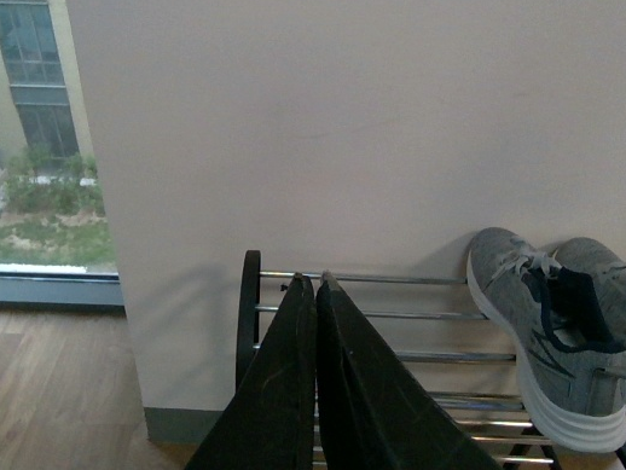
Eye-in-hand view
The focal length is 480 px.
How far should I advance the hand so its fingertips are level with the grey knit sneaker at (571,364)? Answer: 196 mm
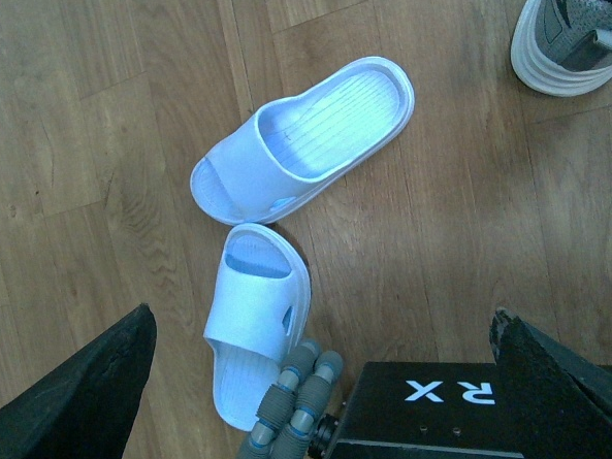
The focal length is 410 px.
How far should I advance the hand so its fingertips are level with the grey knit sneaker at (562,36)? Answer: 224 mm
